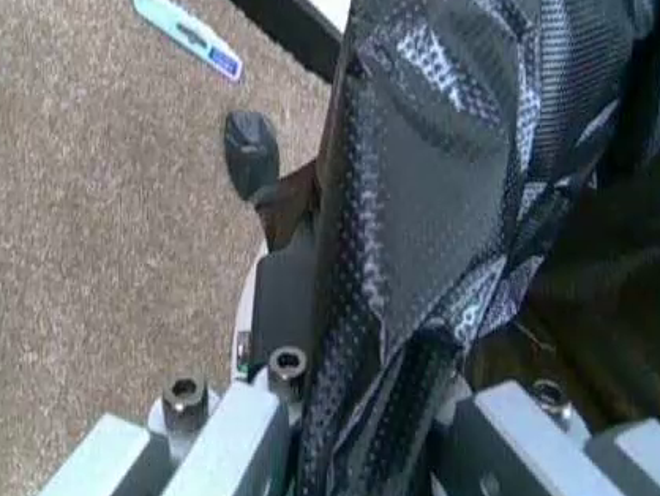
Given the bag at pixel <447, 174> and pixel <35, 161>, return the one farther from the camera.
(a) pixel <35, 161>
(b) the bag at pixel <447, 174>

a

